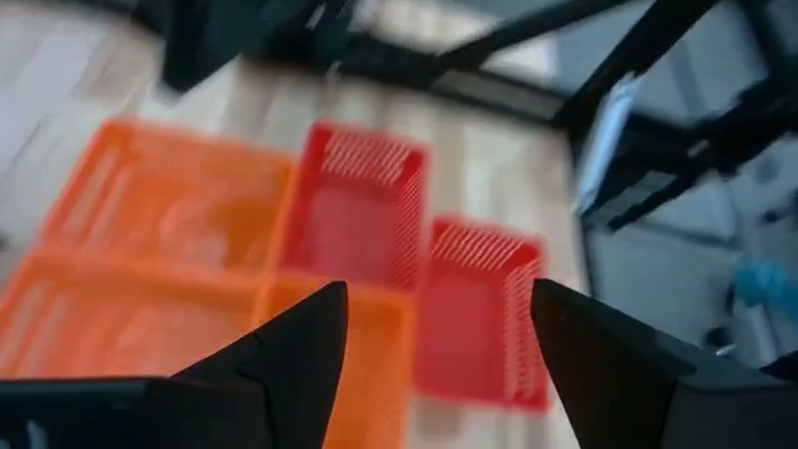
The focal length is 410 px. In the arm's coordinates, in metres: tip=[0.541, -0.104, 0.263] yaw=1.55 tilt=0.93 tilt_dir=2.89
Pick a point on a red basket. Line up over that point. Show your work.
Red basket: at (478, 351)
Going straight down, the gripper lands at: (324, 412)
Gap right in the image ≈ 0.136 m
Gap up in the image ≈ 0.057 m
Image right, in the arm's axes = (cos(yaw), sin(yaw)) = (cos(1.55), sin(1.55)) = (0.021, 1.000)
Image up, in the arm's axes = (-sin(yaw), cos(yaw)) = (-1.000, 0.021)
Move = gap right × image right + gap up × image up = 0.136 × (0.021, 1.000) + 0.057 × (-1.000, 0.021) = (-0.054, 0.137) m
Target = tip + move = (0.541, -0.104) + (-0.054, 0.137) = (0.487, 0.033) m
Length of the move = √((-0.054)² + 0.137²) = 0.147 m
Lined up before the move (within 0.02 m)? 0.147 ≥ 0.02, so no
